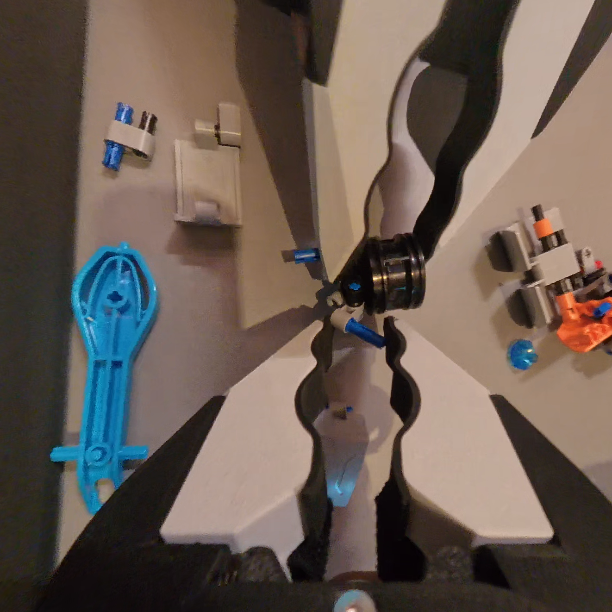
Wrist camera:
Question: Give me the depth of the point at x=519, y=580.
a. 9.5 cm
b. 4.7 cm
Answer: b

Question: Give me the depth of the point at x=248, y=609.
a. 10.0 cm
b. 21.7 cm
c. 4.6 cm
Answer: c

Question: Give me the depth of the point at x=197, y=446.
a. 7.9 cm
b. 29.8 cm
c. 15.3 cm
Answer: a

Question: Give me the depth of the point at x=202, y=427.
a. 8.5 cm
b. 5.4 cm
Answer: a

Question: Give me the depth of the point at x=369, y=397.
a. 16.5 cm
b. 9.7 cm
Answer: a

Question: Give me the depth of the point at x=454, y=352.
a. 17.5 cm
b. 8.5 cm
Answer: a

